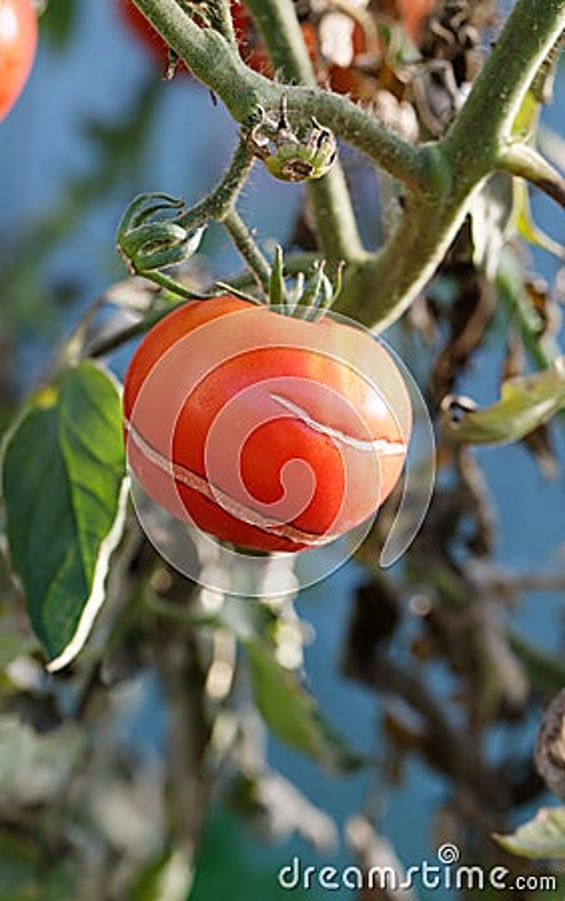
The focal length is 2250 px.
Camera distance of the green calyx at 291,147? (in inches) I'd estimate 18.9 in.
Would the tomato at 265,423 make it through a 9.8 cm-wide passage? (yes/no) Yes
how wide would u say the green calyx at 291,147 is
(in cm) My estimate is 2.0 cm.
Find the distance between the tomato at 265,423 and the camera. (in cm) Around 50.8 cm.
